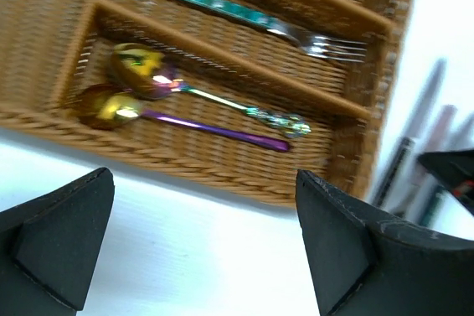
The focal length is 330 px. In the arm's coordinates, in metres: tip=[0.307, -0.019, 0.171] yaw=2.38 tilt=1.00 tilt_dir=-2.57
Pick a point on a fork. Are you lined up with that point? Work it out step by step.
Fork: at (259, 18)
Going straight down, the gripper lands at: (162, 171)
Error right in the picture ~ 0.098 m
Error up in the picture ~ 0.148 m
Picture right, in the arm's axes = (cos(yaw), sin(yaw)) = (cos(2.38), sin(2.38)) = (-0.724, 0.690)
Picture up, in the arm's axes = (-sin(yaw), cos(yaw)) = (-0.690, -0.724)
Move = error right * picture right + error up * picture up = 0.098 * (-0.724, 0.690) + 0.148 * (-0.690, -0.724) = (-0.173, -0.040) m
Goal = tip + move = (0.307, -0.019) + (-0.173, -0.040) = (0.134, -0.059) m
Length of the move = sqrt((-0.173)**2 + (-0.040)**2) = 0.178 m
Lined up (within 0.02 m)? 0.178 >= 0.02, so no
